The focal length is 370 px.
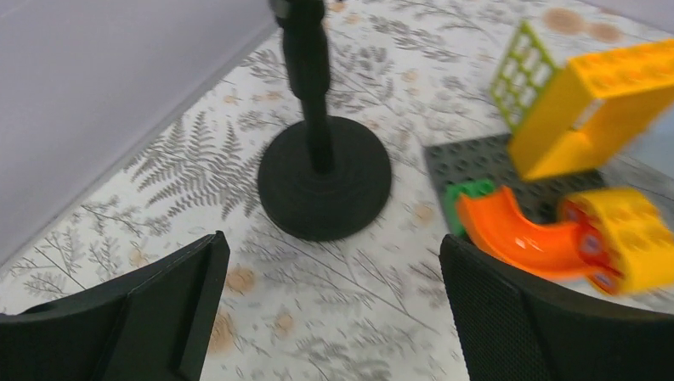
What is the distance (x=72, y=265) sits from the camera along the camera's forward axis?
0.905 ft

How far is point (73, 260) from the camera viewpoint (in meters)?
0.277

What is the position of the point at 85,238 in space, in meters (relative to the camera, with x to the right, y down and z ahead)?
(-0.199, 0.038, 0.286)

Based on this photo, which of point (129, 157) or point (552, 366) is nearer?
point (552, 366)

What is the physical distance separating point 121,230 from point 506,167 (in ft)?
1.012

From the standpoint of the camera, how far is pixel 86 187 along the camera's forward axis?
0.315 meters

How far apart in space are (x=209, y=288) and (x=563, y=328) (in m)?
0.107

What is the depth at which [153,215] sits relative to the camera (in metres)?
0.292

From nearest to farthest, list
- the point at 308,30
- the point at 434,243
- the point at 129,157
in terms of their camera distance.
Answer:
1. the point at 308,30
2. the point at 434,243
3. the point at 129,157

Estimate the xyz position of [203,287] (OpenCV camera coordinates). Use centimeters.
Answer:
(-4.5, 3.3, 12.2)

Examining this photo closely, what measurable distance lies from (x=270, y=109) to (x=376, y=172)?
4.74 inches

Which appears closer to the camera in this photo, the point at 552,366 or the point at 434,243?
the point at 552,366

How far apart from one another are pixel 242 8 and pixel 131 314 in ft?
1.300

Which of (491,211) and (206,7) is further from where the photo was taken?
(206,7)

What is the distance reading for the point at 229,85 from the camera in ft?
1.160

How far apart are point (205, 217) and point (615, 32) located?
16.97 inches

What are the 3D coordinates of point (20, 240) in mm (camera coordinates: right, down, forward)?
(-258, 41, 295)

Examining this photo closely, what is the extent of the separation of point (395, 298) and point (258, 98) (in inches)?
8.55

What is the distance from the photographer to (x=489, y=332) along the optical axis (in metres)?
0.099

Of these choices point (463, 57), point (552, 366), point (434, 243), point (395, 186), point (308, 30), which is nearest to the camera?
point (552, 366)

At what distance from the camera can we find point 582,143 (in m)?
0.267

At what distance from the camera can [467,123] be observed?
320 millimetres

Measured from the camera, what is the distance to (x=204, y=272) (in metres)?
0.123
